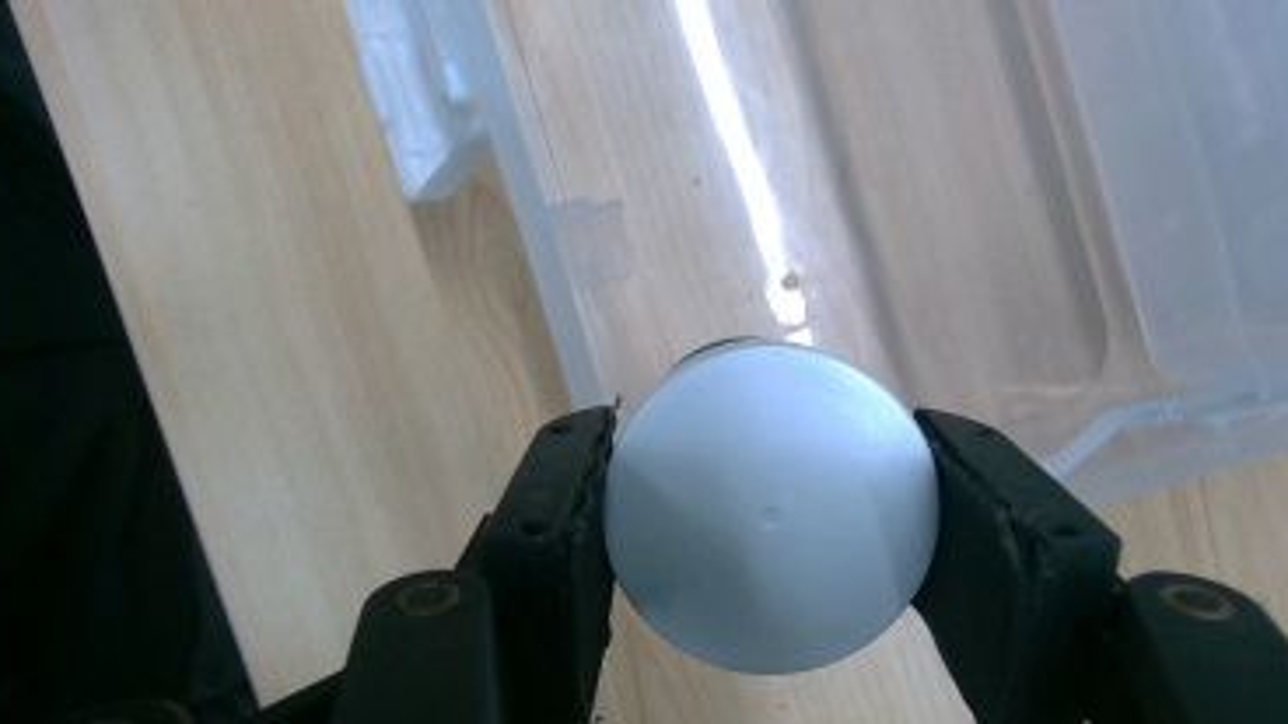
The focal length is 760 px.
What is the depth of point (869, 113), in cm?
27.0
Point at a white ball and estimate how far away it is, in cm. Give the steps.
Position in the image: (771, 498)
Endpoints: (771, 344), (771, 673)
Apparent span = 673 - 344 = 329 px
Real span ≈ 3.9 cm
Distance from the camera = focal length × real span / apparent span = 760 × 3.9 / 329 = 9.0 cm
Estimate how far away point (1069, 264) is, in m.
0.276
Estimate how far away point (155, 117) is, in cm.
26.1
